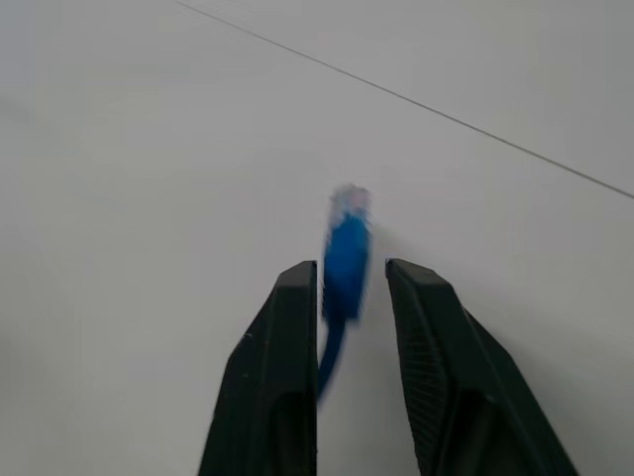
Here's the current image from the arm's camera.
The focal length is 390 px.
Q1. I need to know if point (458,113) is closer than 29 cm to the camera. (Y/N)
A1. Y.

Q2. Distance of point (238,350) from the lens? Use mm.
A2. Approximately 68 mm.

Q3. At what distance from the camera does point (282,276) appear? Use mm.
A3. Approximately 81 mm.

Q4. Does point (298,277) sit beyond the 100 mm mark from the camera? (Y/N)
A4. N.

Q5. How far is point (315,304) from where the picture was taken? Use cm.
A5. Approximately 7.2 cm.

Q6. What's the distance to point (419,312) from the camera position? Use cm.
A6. Approximately 7.1 cm.

